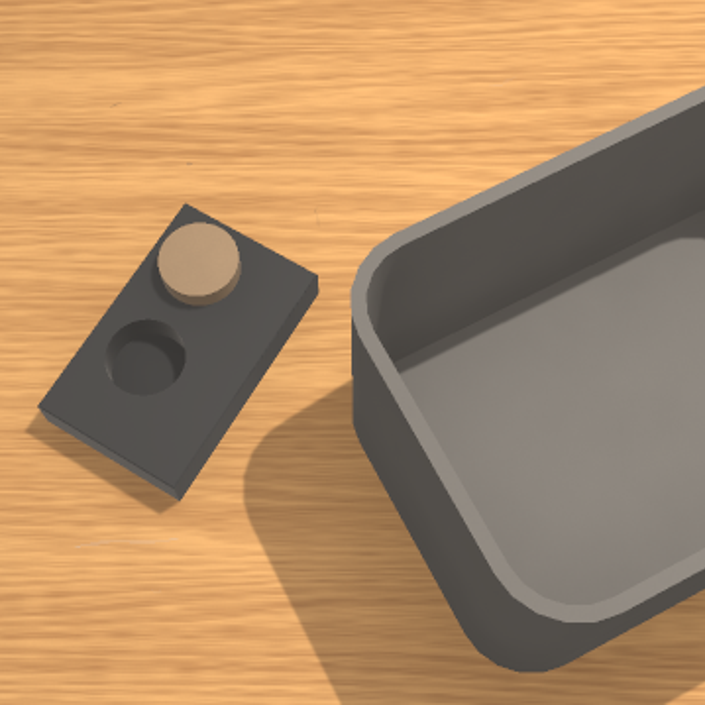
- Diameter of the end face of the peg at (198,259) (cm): 2.7
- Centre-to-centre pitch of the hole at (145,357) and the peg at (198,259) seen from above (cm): 3.6
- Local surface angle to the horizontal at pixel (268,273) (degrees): 0
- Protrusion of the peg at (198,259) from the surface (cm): 0.8
